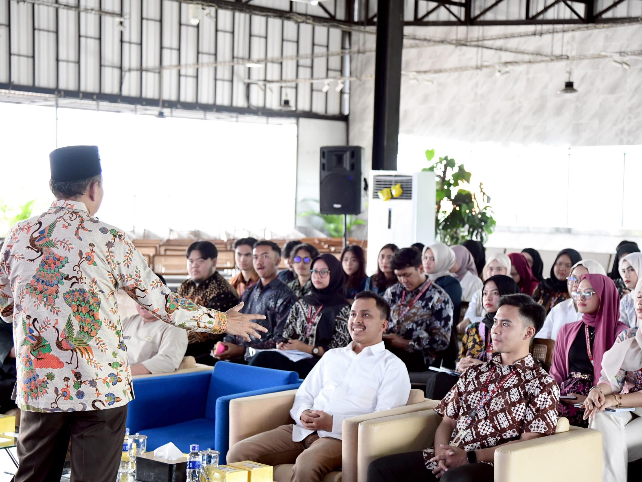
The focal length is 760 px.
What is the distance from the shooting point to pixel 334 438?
352 cm

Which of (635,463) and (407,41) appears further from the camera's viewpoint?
(407,41)

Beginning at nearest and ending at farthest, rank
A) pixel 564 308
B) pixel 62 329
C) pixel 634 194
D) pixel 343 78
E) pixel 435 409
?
pixel 62 329 < pixel 435 409 < pixel 564 308 < pixel 634 194 < pixel 343 78

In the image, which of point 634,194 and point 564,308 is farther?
point 634,194

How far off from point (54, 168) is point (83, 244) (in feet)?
0.92

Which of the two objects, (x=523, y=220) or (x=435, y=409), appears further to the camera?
(x=523, y=220)

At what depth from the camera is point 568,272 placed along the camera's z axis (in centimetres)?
632

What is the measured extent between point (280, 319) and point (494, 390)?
7.94 feet

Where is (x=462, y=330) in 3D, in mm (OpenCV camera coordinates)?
(1183, 745, 6412)

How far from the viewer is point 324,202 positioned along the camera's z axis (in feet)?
34.7

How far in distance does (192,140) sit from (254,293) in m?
12.4

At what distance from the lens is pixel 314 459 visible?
3332 millimetres

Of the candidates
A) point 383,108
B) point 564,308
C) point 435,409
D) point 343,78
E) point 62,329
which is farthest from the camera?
point 343,78

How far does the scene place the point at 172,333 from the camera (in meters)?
4.59

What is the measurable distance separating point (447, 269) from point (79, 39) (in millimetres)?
11696

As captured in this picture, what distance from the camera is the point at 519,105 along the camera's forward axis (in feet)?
50.8

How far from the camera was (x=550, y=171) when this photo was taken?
15.0 m

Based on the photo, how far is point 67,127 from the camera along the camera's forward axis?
52.1 ft

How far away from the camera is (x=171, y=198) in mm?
17314

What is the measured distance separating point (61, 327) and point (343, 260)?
4518 millimetres

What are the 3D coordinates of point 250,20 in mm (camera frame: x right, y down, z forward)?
(-1616, -5068, 17542)

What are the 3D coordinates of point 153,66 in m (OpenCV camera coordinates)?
(-3.62, -3.77, 16.51)

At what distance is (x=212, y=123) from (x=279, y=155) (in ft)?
6.34
